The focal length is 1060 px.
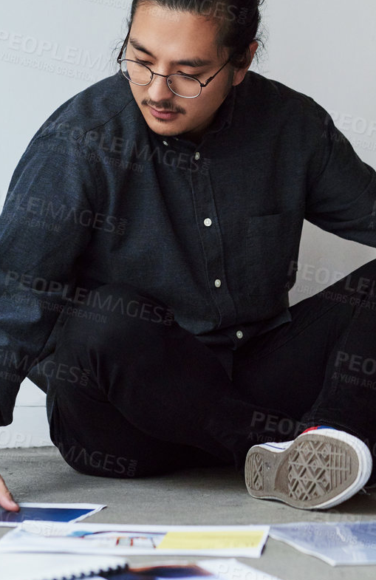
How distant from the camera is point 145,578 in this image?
105cm

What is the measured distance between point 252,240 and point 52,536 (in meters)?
0.61

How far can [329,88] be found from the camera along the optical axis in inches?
88.9

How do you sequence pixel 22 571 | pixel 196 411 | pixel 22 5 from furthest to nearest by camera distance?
pixel 22 5 > pixel 196 411 > pixel 22 571

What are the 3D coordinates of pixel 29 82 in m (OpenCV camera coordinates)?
(-0.31, -0.41, 2.07)

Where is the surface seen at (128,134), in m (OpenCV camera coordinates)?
(-0.09, -0.23, 1.56)

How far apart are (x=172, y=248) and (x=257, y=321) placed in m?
0.19

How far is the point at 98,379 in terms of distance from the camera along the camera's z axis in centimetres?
152

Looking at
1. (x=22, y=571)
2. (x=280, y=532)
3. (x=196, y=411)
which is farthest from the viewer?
(x=196, y=411)

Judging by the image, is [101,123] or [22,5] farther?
[22,5]

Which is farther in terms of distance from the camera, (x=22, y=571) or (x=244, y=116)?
(x=244, y=116)

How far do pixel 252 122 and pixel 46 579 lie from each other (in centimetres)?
85

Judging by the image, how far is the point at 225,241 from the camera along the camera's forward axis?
1.62 meters

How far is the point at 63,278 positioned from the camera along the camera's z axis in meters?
1.51

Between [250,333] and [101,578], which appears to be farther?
[250,333]

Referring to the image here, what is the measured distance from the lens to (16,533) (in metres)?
1.22

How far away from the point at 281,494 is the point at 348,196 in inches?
19.5

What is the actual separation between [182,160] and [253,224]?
0.49 feet

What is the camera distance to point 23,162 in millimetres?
1551

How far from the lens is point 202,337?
63.9 inches

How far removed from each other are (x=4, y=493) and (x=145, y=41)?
61cm

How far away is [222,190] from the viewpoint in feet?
5.32

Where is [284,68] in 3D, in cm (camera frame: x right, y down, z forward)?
(20, -47, 222)
